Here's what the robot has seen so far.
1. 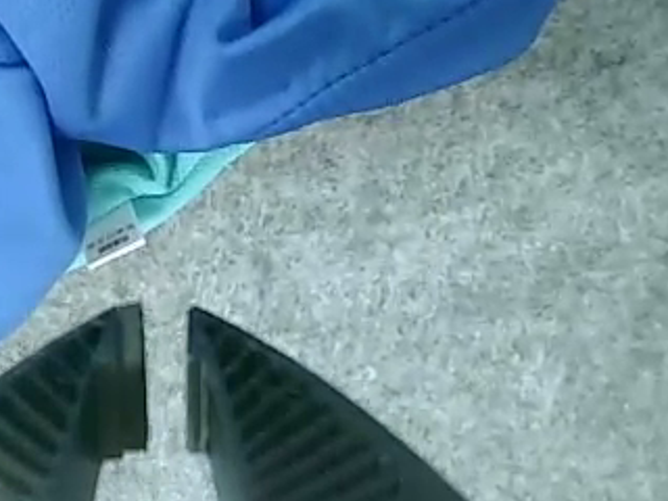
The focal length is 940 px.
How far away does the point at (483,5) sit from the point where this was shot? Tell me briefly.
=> 7.2 inches or so.
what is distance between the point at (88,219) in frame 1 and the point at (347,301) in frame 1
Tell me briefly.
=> Roughly 2.5 inches.
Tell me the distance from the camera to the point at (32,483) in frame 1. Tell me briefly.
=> Around 3.7 inches.
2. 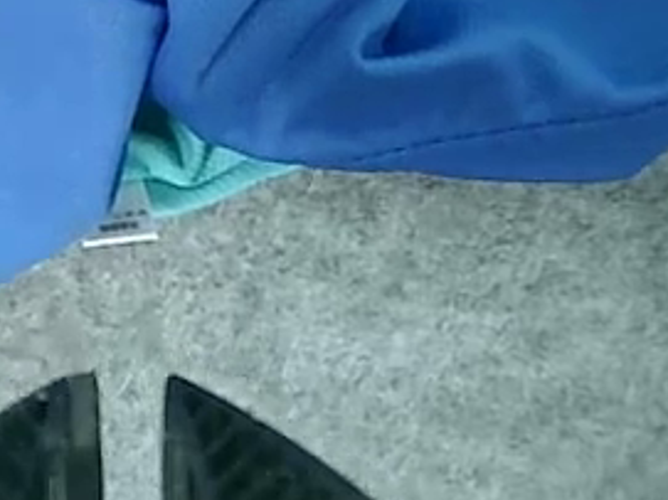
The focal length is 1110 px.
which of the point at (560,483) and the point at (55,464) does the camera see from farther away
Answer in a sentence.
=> The point at (560,483), it's more distant.
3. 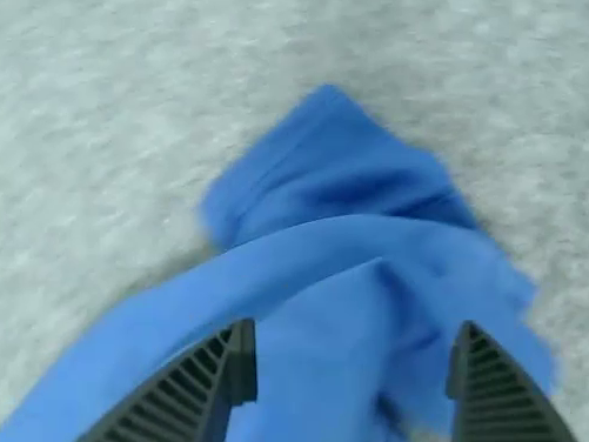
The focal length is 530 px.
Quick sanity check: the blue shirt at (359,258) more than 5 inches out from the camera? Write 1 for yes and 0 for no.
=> 1
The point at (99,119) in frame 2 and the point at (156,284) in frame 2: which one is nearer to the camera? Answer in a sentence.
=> The point at (99,119) in frame 2 is in front.
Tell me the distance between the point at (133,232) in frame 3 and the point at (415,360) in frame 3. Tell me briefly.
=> approx 6.4 inches
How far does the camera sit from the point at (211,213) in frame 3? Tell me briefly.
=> About 11.3 inches.
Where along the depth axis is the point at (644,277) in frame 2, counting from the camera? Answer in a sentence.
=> The camera is 9.1 inches from the point at (644,277) in frame 2.
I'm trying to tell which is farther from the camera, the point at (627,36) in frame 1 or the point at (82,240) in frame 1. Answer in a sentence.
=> The point at (627,36) in frame 1 is the more distant one.
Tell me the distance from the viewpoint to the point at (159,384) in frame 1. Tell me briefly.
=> Close to 9.0 inches.
